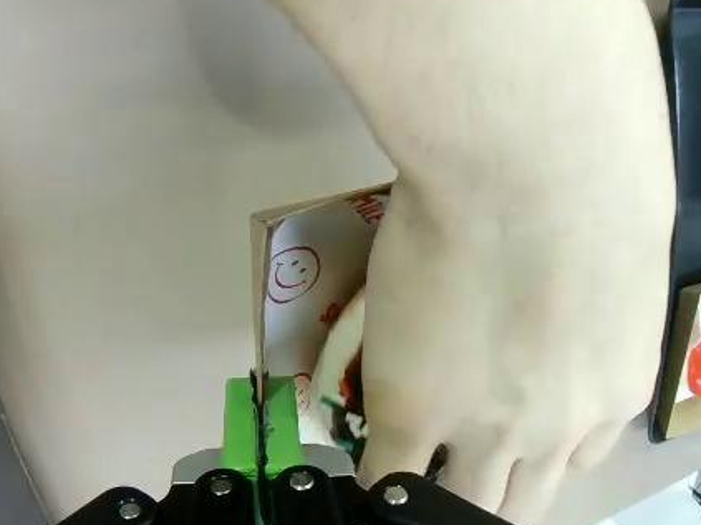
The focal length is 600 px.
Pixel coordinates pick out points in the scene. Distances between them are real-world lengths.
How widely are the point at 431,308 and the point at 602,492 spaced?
49.6cm

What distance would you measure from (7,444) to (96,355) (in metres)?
0.096

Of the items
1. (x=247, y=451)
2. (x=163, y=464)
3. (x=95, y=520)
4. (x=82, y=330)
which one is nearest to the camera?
(x=95, y=520)

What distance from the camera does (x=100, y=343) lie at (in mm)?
350

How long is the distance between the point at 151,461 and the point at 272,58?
0.278 meters

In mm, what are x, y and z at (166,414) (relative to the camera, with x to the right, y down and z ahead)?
(-120, 103, 377)

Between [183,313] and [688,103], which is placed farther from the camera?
[688,103]

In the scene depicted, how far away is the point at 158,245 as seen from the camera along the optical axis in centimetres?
34.2

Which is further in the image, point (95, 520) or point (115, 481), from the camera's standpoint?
point (115, 481)

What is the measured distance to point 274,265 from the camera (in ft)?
0.501

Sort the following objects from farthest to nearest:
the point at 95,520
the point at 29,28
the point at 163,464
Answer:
1. the point at 163,464
2. the point at 29,28
3. the point at 95,520

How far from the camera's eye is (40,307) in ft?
1.093

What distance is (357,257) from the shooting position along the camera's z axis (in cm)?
16.8

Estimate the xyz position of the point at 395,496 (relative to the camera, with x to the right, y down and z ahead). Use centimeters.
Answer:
(0.9, 4.2, 10.2)

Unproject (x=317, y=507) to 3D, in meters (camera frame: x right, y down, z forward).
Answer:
(-0.005, 0.041, 0.095)

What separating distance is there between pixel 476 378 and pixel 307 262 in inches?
2.15

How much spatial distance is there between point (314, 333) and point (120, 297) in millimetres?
214

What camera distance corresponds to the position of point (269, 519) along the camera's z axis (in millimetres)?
104

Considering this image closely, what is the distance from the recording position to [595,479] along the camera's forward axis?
20.50 inches

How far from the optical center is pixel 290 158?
348mm

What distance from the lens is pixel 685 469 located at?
1.849 feet

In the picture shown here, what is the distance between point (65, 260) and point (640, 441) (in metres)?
0.521

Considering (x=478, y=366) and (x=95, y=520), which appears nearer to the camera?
(x=95, y=520)
